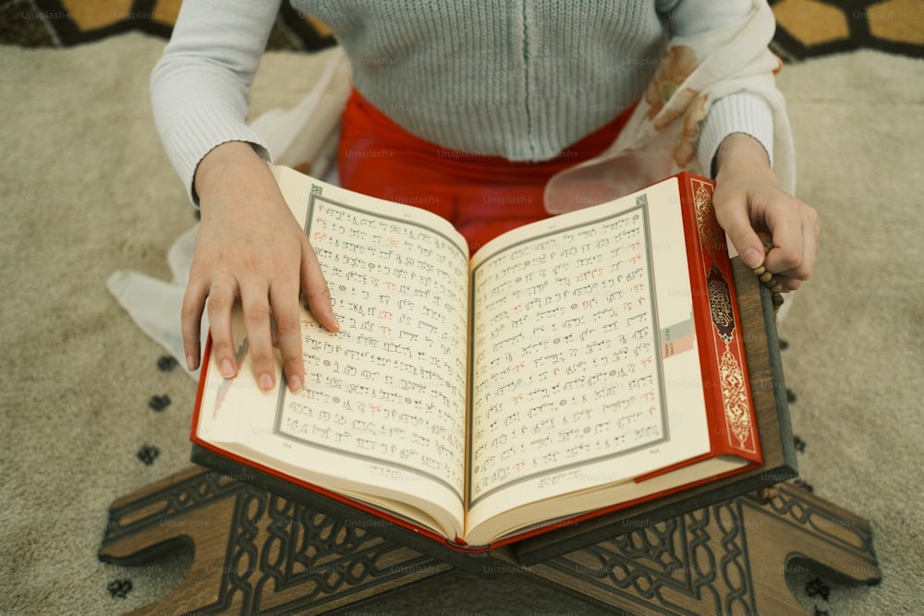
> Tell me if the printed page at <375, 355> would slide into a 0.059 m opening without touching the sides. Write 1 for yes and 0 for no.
0
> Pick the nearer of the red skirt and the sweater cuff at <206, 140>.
sweater cuff
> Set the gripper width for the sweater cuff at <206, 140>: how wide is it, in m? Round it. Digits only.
0.07
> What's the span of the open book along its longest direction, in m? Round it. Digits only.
0.36
